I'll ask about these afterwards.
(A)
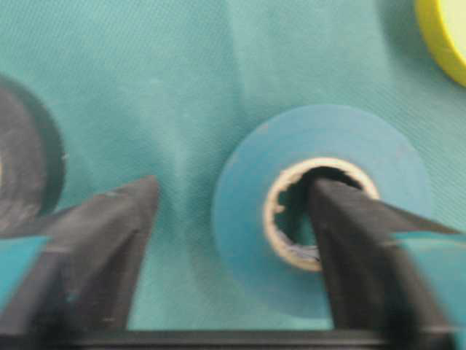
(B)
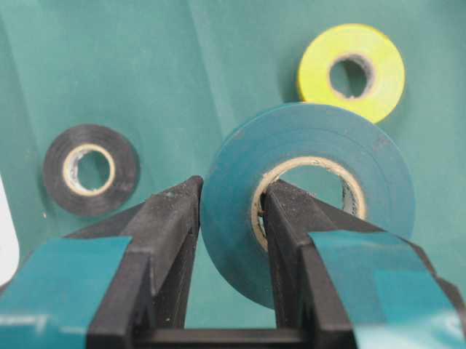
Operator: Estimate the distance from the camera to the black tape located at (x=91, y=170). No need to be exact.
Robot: about 352 mm
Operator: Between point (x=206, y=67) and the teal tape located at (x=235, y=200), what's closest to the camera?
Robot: the teal tape located at (x=235, y=200)
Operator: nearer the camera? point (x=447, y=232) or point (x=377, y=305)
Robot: point (x=377, y=305)
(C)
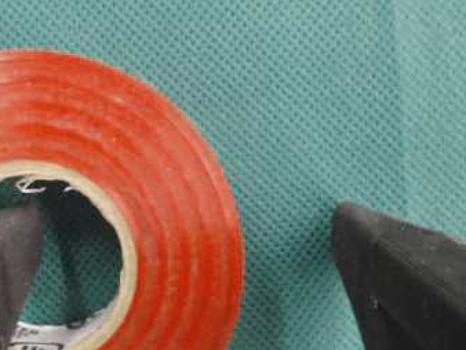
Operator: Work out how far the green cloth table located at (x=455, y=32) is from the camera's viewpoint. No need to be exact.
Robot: about 165 mm
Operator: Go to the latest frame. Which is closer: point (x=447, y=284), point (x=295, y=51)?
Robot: point (x=447, y=284)
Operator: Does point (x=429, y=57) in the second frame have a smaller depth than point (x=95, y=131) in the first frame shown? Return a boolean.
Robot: false
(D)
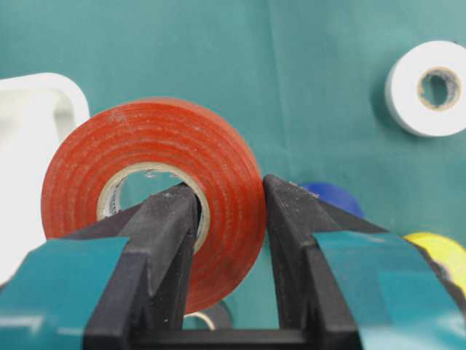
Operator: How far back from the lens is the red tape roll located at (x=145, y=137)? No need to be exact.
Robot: about 144 mm
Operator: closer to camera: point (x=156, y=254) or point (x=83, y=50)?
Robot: point (x=156, y=254)
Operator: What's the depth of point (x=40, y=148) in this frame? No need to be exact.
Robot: about 413 mm
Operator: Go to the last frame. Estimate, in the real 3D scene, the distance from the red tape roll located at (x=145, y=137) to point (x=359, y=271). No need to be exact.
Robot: about 81 mm
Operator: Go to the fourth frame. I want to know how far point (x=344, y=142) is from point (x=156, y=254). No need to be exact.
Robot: about 333 mm
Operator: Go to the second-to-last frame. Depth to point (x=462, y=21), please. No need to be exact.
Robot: about 165 mm
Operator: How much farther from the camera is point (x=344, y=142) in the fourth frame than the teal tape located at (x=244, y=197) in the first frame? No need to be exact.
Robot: 257 mm
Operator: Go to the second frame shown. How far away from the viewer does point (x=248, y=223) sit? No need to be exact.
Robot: about 143 mm
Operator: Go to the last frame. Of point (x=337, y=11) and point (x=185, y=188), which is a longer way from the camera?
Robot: point (x=337, y=11)
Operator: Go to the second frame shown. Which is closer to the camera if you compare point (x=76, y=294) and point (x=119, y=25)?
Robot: point (x=76, y=294)
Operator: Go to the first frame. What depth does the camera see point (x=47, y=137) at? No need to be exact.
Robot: about 150 mm
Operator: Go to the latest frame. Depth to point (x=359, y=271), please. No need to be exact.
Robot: about 87 mm
